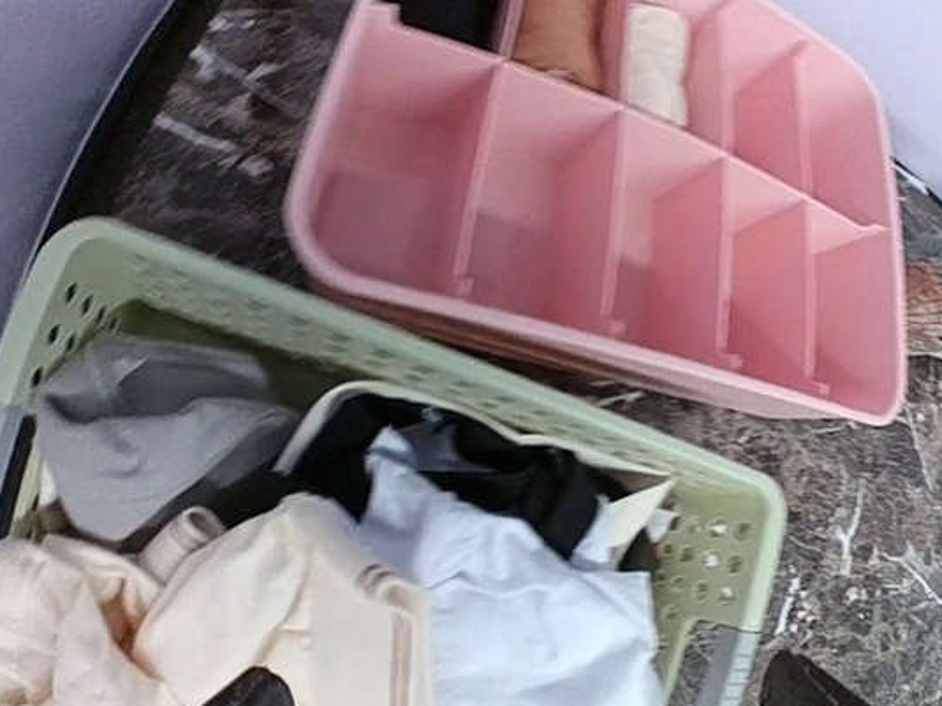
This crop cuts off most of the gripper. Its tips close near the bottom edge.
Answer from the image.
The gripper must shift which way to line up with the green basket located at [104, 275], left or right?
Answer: left
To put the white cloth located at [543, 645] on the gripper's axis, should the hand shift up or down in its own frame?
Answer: down
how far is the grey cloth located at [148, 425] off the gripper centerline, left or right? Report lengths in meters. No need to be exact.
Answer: left by 0.12 meters
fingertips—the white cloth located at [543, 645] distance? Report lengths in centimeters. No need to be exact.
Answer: 13 centimeters
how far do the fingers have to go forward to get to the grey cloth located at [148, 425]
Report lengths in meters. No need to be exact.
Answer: 0.08 meters
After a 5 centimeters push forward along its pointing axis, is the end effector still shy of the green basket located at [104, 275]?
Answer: yes
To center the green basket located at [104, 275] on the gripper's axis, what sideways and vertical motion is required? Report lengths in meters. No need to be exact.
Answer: left by 0.14 meters, up by 0.05 meters
